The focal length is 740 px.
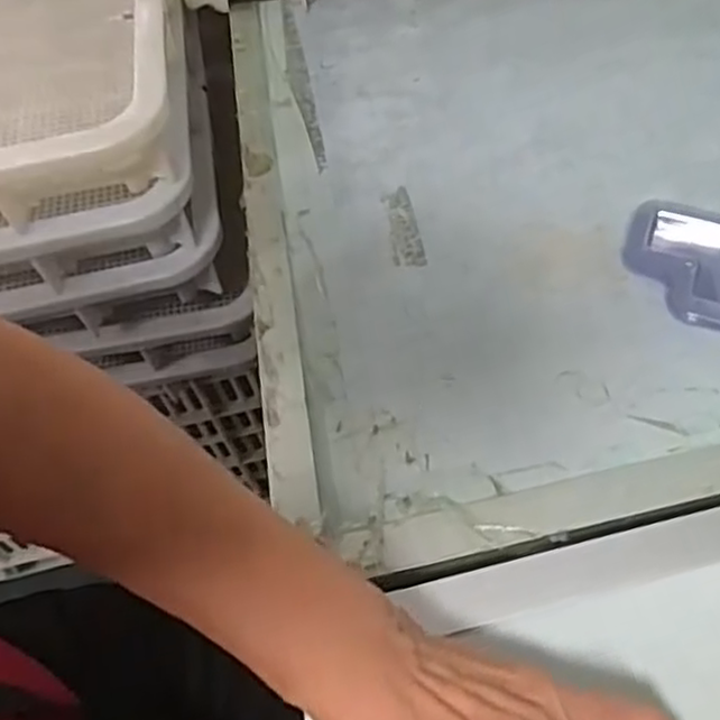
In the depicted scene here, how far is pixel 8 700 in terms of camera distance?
14.89 inches

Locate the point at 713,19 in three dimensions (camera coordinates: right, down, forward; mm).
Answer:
(303, -292, 580)

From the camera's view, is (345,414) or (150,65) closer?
(345,414)

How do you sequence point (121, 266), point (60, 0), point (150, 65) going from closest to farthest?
point (150, 65) < point (121, 266) < point (60, 0)

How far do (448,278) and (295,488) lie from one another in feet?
0.54

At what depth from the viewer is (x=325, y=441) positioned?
0.42 metres

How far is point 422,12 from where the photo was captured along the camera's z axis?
2.109 ft

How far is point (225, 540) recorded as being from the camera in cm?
30.3

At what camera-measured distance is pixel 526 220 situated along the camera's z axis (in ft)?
1.62

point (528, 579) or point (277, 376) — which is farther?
point (277, 376)

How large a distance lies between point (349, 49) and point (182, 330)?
11.02 inches

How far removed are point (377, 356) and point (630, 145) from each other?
25.1 centimetres

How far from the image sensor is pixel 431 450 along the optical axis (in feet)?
1.34

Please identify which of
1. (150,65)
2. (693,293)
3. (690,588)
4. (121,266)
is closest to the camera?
(690,588)

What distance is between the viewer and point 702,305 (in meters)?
0.42

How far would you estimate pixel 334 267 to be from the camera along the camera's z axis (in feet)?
1.60

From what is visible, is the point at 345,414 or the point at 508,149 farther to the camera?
the point at 508,149

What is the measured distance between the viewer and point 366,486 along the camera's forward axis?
40.0 centimetres

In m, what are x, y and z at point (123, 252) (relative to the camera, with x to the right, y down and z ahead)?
(-0.178, -0.083, 0.577)

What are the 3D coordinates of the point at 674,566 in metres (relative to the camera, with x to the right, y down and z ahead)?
(0.152, 0.099, 0.356)

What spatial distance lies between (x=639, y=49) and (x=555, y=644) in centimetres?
46.6

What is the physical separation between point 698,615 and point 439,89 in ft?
1.36

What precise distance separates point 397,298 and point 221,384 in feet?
1.42
